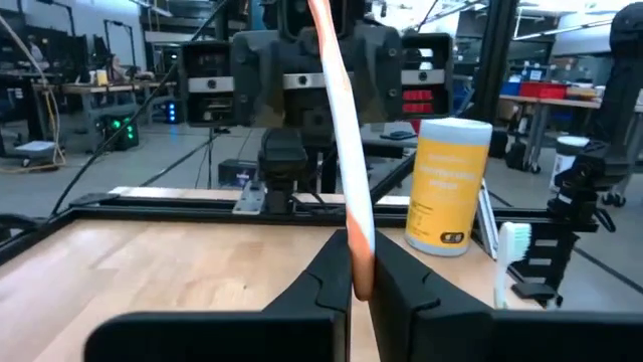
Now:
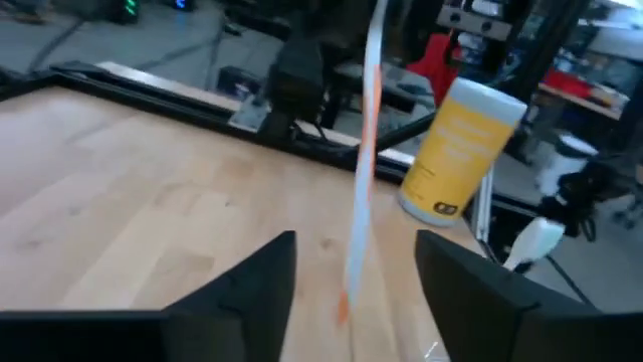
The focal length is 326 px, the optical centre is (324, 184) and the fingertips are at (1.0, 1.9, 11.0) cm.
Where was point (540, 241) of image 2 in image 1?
[513, 243]
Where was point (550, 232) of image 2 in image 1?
[518, 231]
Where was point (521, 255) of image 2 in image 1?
[506, 261]
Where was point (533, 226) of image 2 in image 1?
[503, 230]
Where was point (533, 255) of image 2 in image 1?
[514, 256]
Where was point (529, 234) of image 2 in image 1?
[504, 239]
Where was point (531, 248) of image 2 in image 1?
[509, 251]
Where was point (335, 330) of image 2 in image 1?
out of view
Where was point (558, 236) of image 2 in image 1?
[526, 233]
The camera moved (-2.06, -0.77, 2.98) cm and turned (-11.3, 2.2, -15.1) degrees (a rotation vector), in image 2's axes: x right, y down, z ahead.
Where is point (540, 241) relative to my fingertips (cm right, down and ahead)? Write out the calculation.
Match in image 1: (513, 243)
Lens distortion: small
With the camera's turn undone = (513, 243) rotated by (11.3, -2.2, 15.1) degrees = (479, 221)
Shift in x = 479 - 540 = -61 px
Pixels from centre = 479 - 324 = 155 px
Depth = (focal length * move right - pixels from centre * move ahead) / shift = (326 * (-2.06) - 155 * 2.98) / (-61) = (-671.56 - 461.9) / (-61) = -1133.46 / (-61) = 18.6 cm
Right of the camera: about 12.5 cm
Down from the camera: about 3.3 cm
From the fingertips = (right, down, depth) - fingertips = (12.5, 3.3, 18.6) - (1.0, 1.9, 11.0) = (11.5, 1.4, 7.6) cm
Would the fingertips close on that exact spot? no
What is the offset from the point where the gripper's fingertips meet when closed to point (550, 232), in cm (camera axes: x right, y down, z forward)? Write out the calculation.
Match in image 1: (518, 231)
Lens distortion: small
With the camera's turn undone = (518, 231) rotated by (11.3, -2.2, 15.1) degrees = (488, 212)
Shift in x = 488 - 550 = -62 px
Pixels from centre = 488 - 324 = 164 px
Depth = (focal length * move right - pixels from centre * move ahead) / shift = (326 * (-2.06) - 164 * 2.98) / (-62) = (-671.56 - 488.72) / (-62) = -1160.28 / (-62) = 18.7 cm
Right of the camera = (x - centre x) * depth / focal length = (550 - 324) * 18.7 / 326 = 13.0 cm
Down from the camera = (y - centre y) * depth / focal length = (232 - 184) * 18.7 / 326 = 2.8 cm
From the fingertips = (right, down, depth) - fingertips = (13.0, 2.8, 18.7) - (1.0, 1.9, 11.0) = (12.0, 0.9, 7.7) cm
Would the fingertips close on that exact spot? no
